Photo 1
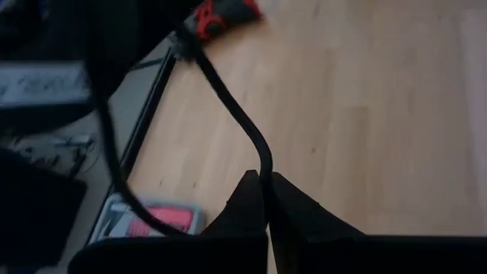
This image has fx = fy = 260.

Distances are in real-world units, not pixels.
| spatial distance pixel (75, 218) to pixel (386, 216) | 2247 millimetres |
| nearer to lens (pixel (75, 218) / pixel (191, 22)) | pixel (191, 22) |
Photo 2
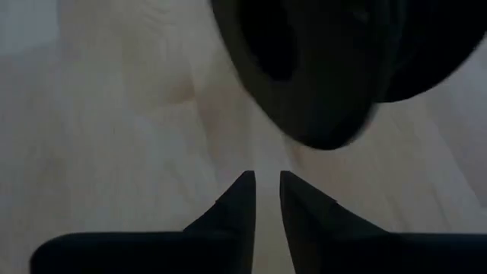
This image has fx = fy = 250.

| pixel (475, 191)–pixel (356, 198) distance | 62 millimetres |
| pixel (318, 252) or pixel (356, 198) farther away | pixel (356, 198) |
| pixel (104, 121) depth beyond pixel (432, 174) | 22 millimetres |
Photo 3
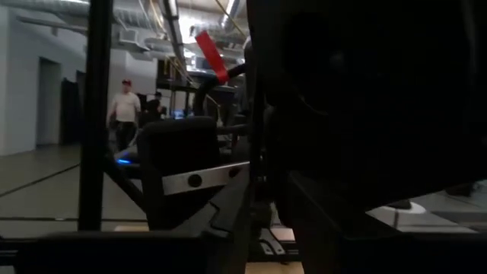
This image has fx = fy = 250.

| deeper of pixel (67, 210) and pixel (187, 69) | pixel (187, 69) |
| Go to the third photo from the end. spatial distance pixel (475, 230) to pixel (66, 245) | 2294 millimetres |
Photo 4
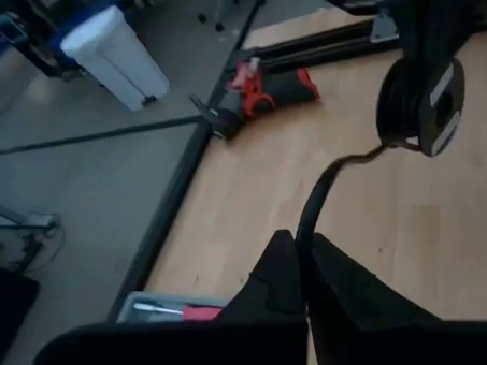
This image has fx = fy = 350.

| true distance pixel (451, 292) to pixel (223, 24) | 3064 millimetres |
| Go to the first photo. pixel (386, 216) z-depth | 234 millimetres |
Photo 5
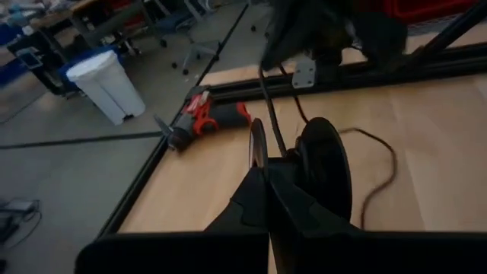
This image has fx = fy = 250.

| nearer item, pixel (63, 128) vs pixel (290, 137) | pixel (290, 137) |
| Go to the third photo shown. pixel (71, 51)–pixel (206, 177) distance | 6753 millimetres |
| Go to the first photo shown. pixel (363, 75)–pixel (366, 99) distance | 35 millimetres |
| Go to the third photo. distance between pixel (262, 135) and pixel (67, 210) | 3227 millimetres |
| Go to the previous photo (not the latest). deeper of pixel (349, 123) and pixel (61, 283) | pixel (61, 283) |
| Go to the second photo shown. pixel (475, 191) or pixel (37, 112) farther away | pixel (37, 112) |
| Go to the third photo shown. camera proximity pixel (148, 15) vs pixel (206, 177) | pixel (206, 177) |
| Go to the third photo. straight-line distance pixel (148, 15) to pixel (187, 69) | 1122 millimetres |
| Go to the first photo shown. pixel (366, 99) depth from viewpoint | 296 millimetres |
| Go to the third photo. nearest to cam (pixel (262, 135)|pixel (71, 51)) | pixel (262, 135) |
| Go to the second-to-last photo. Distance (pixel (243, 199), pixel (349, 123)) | 195 millimetres |
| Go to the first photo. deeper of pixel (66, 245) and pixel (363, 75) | pixel (66, 245) |
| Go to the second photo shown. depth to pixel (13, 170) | 150 millimetres |
